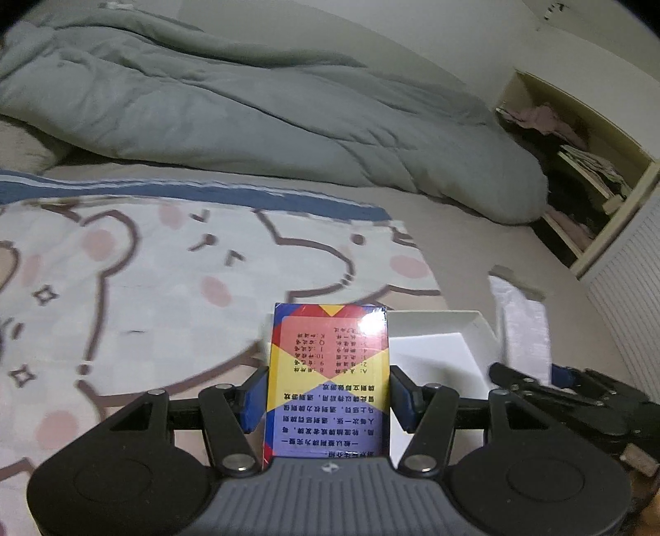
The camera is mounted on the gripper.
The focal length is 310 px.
Prompt: Any idea how far the shallow white tray at (481, 330) is from point (312, 205)? A rough figure will do.
Response: 0.35 meters

Prompt: how far past the bear-print blanket at (144, 272) is the shallow white tray at (481, 330), depth-wise
A rough figure will do.
Response: 0.11 meters

Prompt: Which one's further back, the packet at (524, 326) or point (572, 205)?
Response: Point (572, 205)

Prompt: Please report the distance between the lens and point (512, 185). A rough figure will do.
Response: 0.89 meters

Prompt: Which one is deeper in the image, point (435, 83) or point (200, 291)?
Response: Point (435, 83)

